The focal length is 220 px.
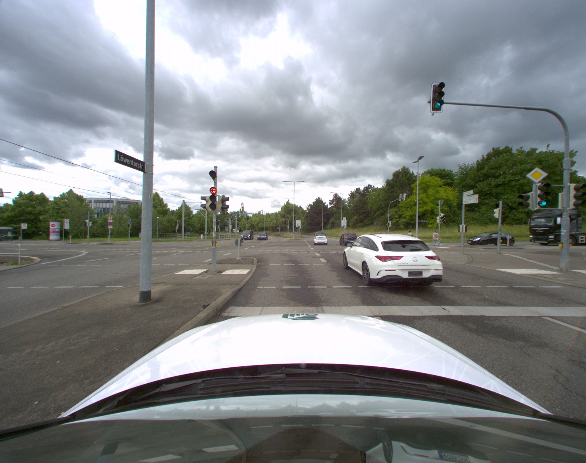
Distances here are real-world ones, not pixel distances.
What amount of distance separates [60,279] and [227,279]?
5771 millimetres

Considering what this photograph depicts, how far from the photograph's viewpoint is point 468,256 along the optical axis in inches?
491

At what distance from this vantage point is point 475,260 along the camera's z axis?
10723 mm

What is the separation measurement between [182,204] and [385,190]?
60933 millimetres

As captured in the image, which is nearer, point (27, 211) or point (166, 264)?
point (166, 264)

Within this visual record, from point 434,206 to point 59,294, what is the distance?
2018 inches

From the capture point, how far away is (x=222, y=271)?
26.7ft

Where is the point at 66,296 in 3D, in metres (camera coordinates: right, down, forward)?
(-5.56, 1.58, 5.28)

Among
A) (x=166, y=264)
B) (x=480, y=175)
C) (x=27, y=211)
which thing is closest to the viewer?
(x=166, y=264)

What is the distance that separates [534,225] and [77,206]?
7265 cm

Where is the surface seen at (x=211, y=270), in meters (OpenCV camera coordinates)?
(-3.27, 1.53, 8.34)

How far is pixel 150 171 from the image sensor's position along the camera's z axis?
4400 millimetres

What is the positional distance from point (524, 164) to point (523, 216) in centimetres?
993

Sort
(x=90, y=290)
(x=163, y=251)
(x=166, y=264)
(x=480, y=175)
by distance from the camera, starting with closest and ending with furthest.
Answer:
(x=90, y=290) < (x=166, y=264) < (x=163, y=251) < (x=480, y=175)

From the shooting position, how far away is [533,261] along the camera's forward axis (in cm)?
1030

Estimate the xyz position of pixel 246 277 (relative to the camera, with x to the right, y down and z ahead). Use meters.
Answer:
(-1.65, 1.53, 7.21)

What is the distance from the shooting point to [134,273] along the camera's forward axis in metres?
8.31

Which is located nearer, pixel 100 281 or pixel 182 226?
pixel 100 281

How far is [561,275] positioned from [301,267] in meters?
8.64

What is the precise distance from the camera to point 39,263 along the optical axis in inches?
444

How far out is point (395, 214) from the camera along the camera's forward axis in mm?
48249

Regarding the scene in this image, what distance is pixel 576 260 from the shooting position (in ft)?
34.1

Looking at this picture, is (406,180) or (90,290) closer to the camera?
(90,290)
